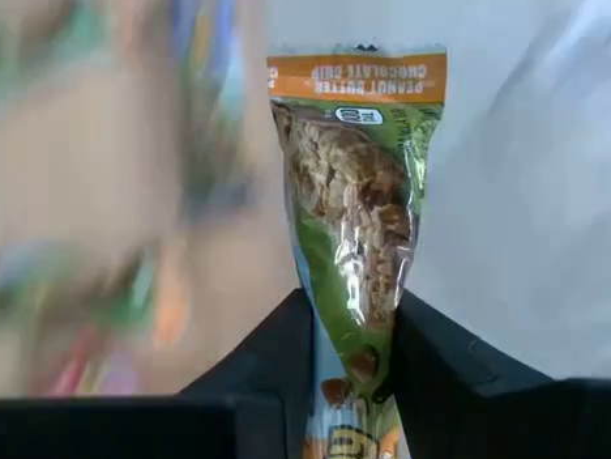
Measured in 3D, the distance from the green peanut-butter granola bar at (354, 243) to the point at (445, 417) is 1.4 inches.
Checking the point at (431, 411) against the point at (388, 100), the one with less depth is the point at (431, 411).
The green peanut-butter granola bar at (354, 243) appears at a camera distance of 3.4 inches.
The distance between the camera and the point at (332, 305) comes out to 3.4 inches.
The point at (445, 417) is at a depth of 2.6 inches.
The depth of the point at (380, 96) is 3.6 inches.
Measured from the camera, the point at (447, 263) is 8.9 inches away.
